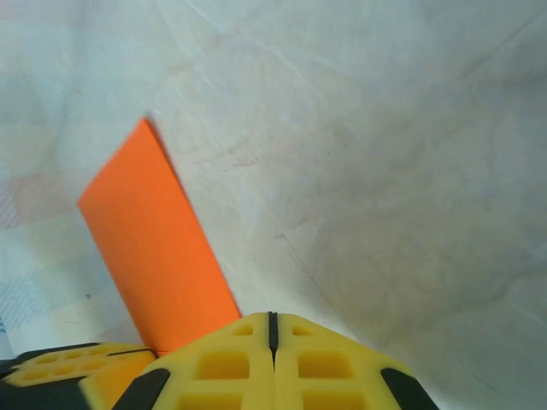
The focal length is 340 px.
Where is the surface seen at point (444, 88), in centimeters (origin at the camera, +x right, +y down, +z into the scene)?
(3.4, -2.3, 6.5)

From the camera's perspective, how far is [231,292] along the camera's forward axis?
12.5 cm

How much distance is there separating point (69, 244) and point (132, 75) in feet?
0.490

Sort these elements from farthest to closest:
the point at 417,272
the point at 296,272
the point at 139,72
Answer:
the point at 139,72
the point at 296,272
the point at 417,272

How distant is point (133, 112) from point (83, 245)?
4.59 inches

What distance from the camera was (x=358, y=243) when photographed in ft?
0.280

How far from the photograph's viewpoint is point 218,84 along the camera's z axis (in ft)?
0.335

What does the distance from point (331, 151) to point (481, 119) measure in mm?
33

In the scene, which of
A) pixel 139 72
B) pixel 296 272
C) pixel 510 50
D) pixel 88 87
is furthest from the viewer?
pixel 88 87

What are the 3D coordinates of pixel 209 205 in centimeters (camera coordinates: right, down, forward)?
(-2.1, 0.0, 12.0)

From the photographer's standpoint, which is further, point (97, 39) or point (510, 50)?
point (97, 39)

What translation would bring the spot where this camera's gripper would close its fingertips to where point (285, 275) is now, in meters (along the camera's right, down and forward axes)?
(0.004, -0.013, 0.012)

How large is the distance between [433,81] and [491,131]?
0.048 ft

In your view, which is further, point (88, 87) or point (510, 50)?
point (88, 87)

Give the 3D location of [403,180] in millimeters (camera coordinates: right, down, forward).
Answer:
(30, -6, 74)

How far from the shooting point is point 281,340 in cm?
7.4

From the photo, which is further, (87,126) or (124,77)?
(87,126)

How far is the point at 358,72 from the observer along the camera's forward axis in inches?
2.93

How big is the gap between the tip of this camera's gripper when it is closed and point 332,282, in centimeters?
2.1

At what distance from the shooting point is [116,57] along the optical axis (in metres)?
0.133

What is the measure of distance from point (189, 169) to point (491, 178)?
9.3 centimetres

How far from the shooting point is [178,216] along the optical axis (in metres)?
0.134

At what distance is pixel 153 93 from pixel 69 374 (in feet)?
0.441

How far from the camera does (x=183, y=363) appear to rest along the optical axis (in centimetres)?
6.5

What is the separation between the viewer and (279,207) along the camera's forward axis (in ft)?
0.325

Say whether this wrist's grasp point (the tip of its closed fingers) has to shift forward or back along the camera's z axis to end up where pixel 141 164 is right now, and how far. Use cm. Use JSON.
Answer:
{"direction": "forward", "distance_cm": 4.8}

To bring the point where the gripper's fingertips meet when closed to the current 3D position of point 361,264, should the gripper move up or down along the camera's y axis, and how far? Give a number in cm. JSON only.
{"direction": "up", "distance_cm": 2.0}
